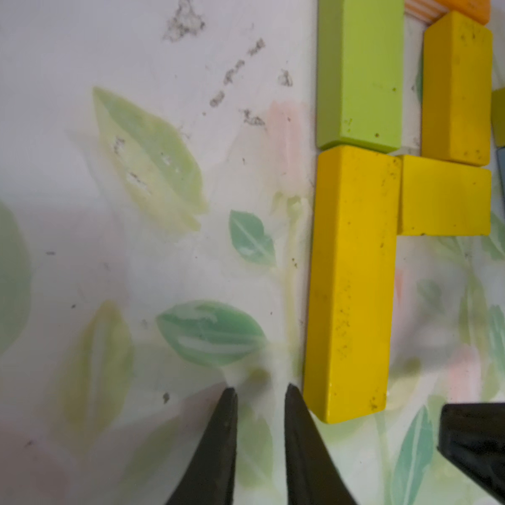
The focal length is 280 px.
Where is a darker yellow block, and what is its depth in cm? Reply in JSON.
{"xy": [457, 87], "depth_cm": 12.3}
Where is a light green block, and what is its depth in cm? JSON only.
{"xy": [360, 74], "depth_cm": 9.9}
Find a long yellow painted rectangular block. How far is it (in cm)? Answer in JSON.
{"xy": [349, 284], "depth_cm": 9.9}
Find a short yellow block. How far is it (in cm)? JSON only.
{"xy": [446, 197], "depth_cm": 12.0}
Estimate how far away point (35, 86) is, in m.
0.072
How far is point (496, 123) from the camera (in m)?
0.157
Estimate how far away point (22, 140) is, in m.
0.071
